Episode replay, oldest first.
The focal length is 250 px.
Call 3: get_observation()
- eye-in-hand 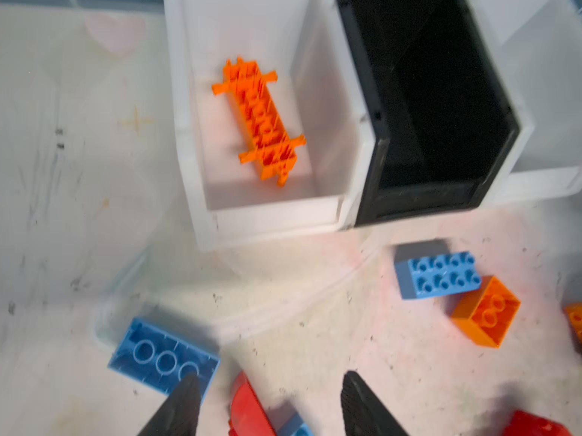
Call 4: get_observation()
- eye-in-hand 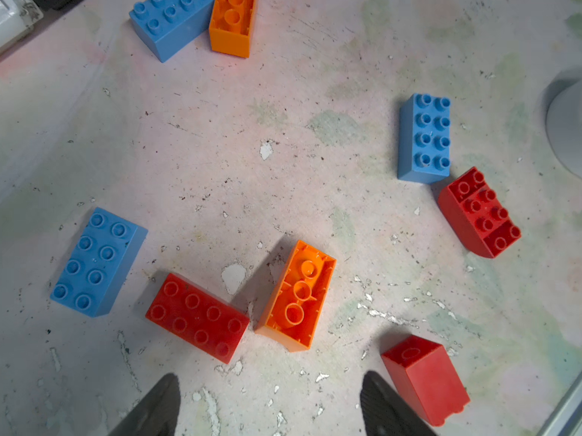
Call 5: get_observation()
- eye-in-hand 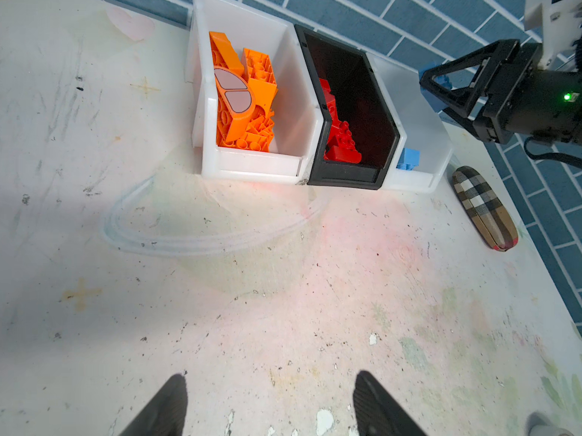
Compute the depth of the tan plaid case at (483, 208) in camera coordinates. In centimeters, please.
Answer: 48.7 centimetres
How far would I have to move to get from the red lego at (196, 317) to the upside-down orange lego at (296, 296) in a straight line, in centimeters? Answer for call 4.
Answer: 6.8 centimetres
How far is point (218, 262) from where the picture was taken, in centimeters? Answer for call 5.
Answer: 23.7 centimetres
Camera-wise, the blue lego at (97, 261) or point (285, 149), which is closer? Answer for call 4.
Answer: the blue lego at (97, 261)
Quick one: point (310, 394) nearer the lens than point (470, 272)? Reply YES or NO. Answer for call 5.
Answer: YES
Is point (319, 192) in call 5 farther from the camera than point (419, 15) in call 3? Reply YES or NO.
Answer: YES
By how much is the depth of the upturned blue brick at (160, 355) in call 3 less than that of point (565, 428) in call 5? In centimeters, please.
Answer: 24.3 centimetres
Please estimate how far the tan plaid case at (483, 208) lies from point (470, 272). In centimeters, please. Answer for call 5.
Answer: 12.3 centimetres
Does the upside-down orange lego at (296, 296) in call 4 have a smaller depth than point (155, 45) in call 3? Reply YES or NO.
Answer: YES
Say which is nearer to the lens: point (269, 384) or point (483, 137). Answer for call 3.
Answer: point (269, 384)
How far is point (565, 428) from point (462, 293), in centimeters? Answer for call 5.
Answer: 23.8 centimetres
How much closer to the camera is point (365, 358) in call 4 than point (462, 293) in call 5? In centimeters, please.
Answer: 21.0 centimetres
